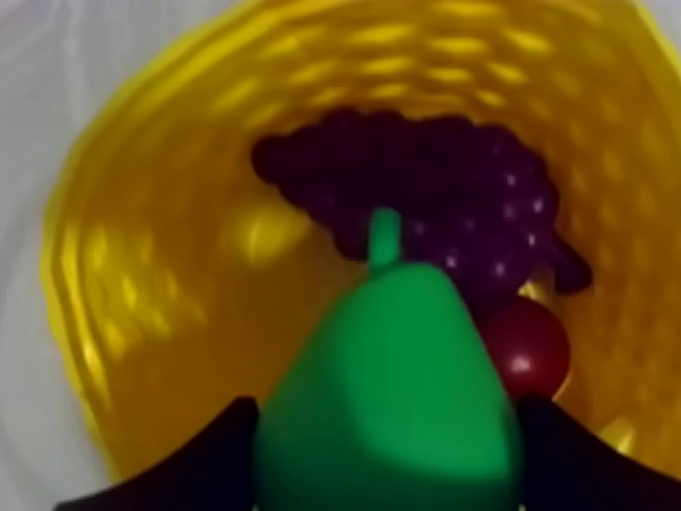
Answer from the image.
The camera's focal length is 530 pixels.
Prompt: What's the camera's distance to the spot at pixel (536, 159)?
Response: 194 millimetres

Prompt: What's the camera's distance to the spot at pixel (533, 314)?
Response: 195 millimetres

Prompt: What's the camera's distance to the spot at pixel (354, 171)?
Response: 204 millimetres

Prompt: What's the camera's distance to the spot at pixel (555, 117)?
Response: 174 millimetres

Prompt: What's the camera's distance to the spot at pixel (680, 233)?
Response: 144 millimetres

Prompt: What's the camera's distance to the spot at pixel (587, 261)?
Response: 194 millimetres

